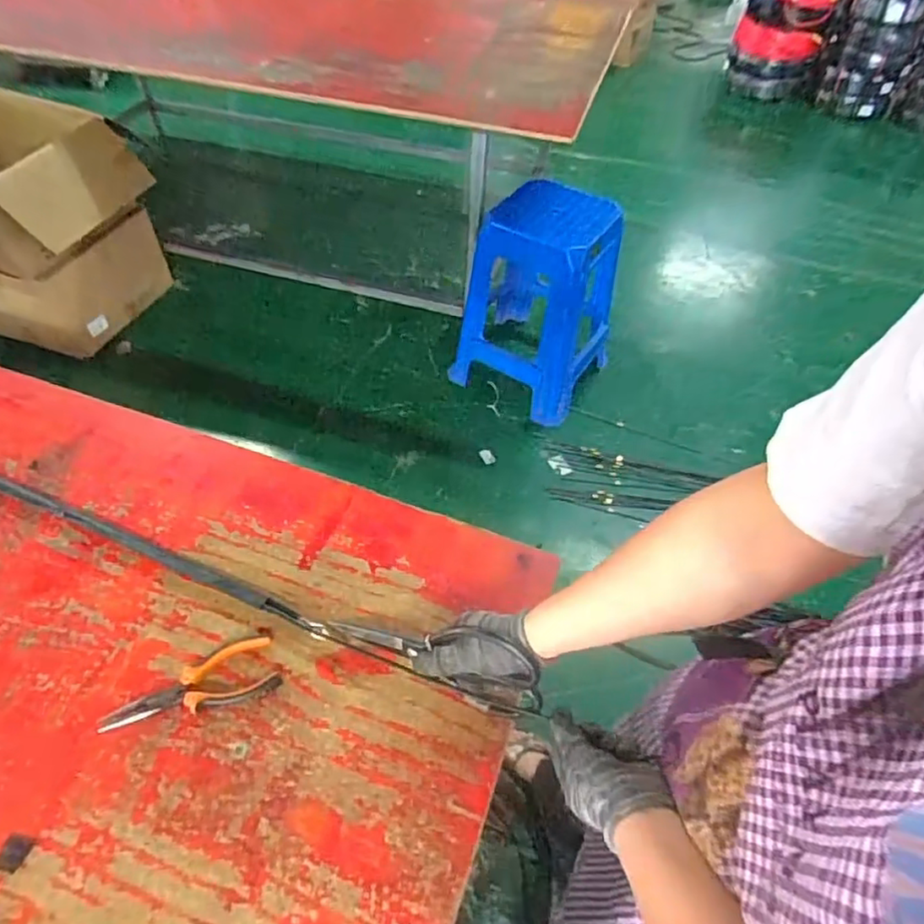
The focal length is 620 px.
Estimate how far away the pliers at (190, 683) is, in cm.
59.8
